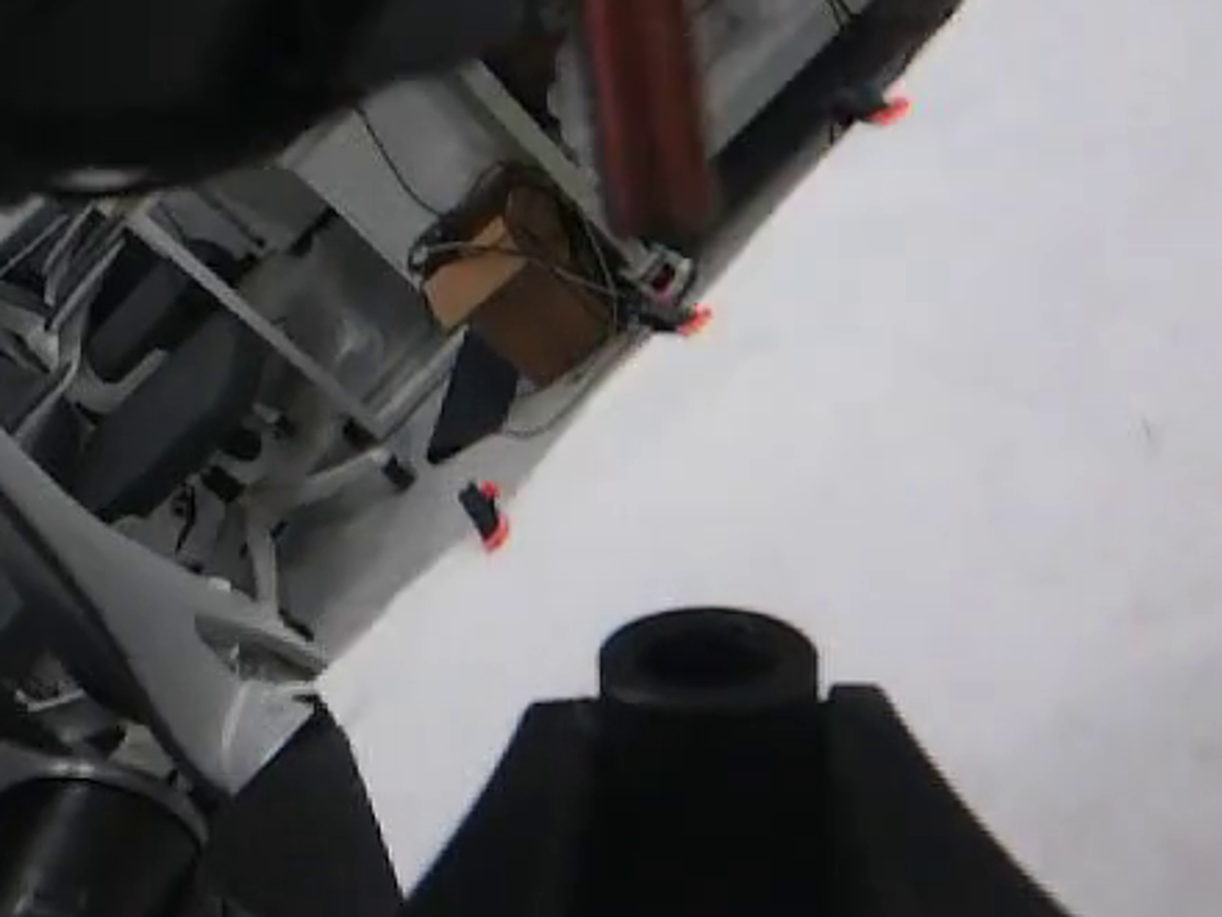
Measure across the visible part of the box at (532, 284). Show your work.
True size ≈ 31.3 cm
Edges: (468, 239), (608, 339)
Size in the image = sqrt((608 - 468)^2 + (339 - 239)^2) = 172 px
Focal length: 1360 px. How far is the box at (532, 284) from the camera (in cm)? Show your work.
Distance from the camera = focal length * true size / size in the image = 1360 * 31.3 / 172 = 247.5 cm
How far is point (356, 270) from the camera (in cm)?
321.9
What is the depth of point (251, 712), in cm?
108.3
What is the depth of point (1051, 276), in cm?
57.0
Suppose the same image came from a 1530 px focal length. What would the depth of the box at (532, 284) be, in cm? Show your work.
Distance from the camera = focal length * true size / size in the image = 1530 * 31.3 / 172 = 278.4 cm
